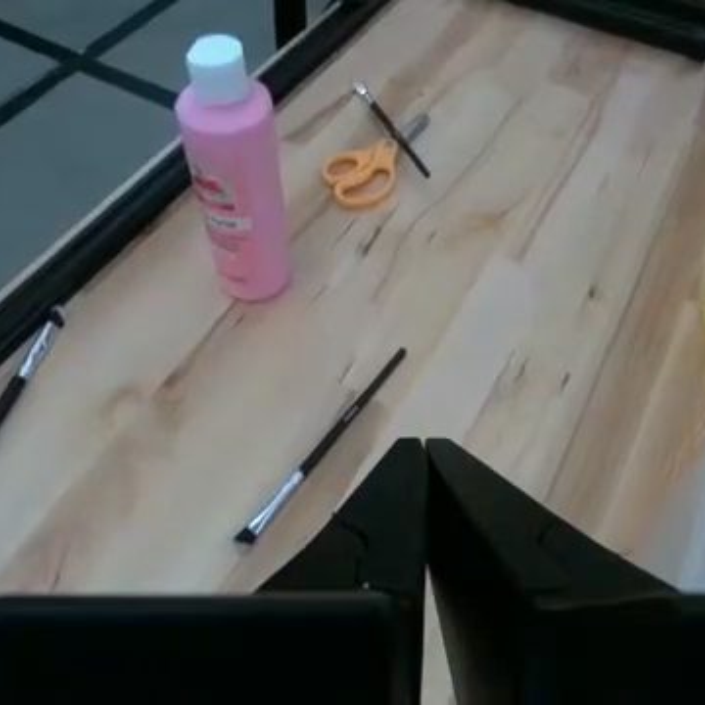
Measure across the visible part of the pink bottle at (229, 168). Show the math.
Real size ≈ 4.7 cm
Edges: (192, 177), (278, 157)
Size in the image = √((278 - 192)² + (177 - 157)²) = 88 px
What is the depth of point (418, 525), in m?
0.07
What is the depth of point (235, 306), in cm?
42.2
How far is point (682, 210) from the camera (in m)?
0.48
